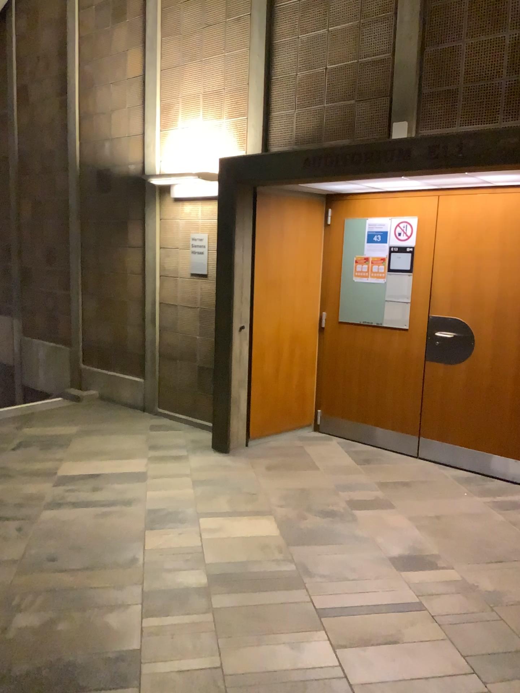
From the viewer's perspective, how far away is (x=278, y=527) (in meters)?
3.30

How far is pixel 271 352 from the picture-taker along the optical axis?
4754 millimetres

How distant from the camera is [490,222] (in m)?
4.07

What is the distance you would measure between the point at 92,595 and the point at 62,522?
77 centimetres

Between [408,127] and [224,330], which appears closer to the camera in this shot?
[408,127]

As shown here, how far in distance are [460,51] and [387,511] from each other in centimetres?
282

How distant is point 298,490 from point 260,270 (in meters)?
1.72

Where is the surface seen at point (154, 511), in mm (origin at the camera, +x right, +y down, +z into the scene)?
(-619, 1023, 3424)

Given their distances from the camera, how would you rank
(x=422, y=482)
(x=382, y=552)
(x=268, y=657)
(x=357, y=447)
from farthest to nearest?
1. (x=357, y=447)
2. (x=422, y=482)
3. (x=382, y=552)
4. (x=268, y=657)

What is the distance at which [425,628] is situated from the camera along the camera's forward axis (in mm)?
2451

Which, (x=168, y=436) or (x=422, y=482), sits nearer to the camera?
(x=422, y=482)

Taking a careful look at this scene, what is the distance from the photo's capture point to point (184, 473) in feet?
13.3

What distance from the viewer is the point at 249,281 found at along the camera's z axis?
14.7ft

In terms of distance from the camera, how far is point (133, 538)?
122 inches

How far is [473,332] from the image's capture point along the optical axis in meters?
4.23

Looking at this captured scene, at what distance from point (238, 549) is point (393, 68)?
3085 millimetres

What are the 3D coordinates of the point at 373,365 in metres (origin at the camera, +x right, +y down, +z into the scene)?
(0.95, 0.22, 4.79)

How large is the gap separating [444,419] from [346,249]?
158 cm

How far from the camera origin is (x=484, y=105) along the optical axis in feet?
11.2

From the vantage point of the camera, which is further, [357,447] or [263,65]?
[357,447]

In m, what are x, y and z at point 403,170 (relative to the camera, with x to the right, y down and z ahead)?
(0.86, -1.01, 3.45)

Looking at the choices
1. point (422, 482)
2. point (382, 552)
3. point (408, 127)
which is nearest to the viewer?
point (382, 552)

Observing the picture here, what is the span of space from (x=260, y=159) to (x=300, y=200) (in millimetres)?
746
